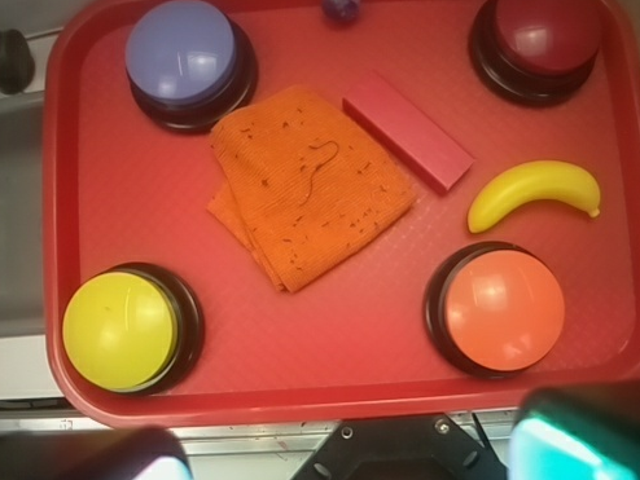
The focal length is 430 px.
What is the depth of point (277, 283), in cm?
27.2
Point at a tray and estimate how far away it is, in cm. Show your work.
Position in the image: (341, 348)
Edge pixels: (345, 27), (363, 416)
Size in pixels = √((363 − 345)² + (416 − 27)²) = 389 px
Actual size ≈ 26.4 cm
Distance from the camera = focal length × actual size ÷ size in pixels = 430 × 26.4 ÷ 389 = 29.2 cm
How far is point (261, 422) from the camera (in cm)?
26.7
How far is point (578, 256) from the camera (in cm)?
28.5
